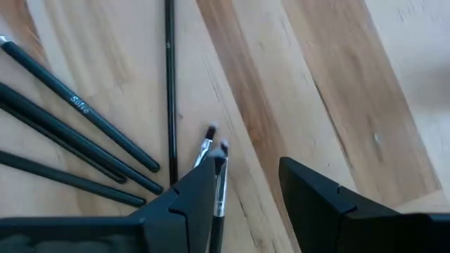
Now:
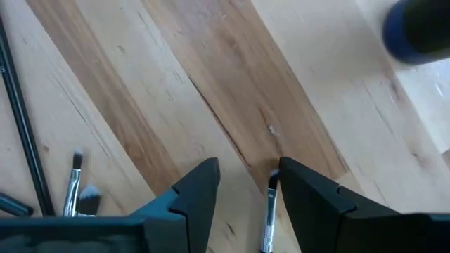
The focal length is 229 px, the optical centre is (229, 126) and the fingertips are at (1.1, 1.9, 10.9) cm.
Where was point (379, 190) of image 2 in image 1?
out of view
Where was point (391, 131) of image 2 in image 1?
out of view
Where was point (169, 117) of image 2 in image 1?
[290, 110]
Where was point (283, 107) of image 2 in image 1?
[388, 121]
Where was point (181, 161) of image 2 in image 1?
[293, 151]
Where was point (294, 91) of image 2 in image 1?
[399, 109]
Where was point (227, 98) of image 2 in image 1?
[342, 104]
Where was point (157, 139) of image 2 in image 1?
[276, 128]
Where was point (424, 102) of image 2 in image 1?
out of view
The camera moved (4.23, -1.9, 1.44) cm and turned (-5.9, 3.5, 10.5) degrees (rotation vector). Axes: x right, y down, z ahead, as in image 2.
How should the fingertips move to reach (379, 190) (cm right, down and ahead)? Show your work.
In image 1: out of view, so can't triangulate
Estimated depth ≈ 9.9 cm
Right of the camera = (x - centre x) × depth / focal length = (379 - 229) × 9.9 / 229 = 6.5 cm
Down from the camera = (y - centre y) × depth / focal length = (190 - 126) × 9.9 / 229 = 2.8 cm
From the fingertips = (right, down, depth) - fingertips = (6.5, 2.8, 9.9) - (1.1, 1.9, 10.9) = (5.4, 0.9, -1.0) cm
Between the fingers? no
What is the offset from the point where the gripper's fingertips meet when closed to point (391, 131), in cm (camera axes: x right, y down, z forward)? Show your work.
In image 1: out of view, so can't triangulate
Estimated depth ≈ 9.7 cm
Right of the camera = (x - centre x) × depth / focal length = (391 - 229) × 9.7 / 229 = 6.9 cm
Down from the camera = (y - centre y) × depth / focal length = (131 - 126) × 9.7 / 229 = 0.2 cm
From the fingertips = (right, down, depth) - fingertips = (6.9, 0.2, 9.7) - (1.1, 1.9, 10.9) = (5.8, -1.7, -1.2) cm
Between the fingers? no
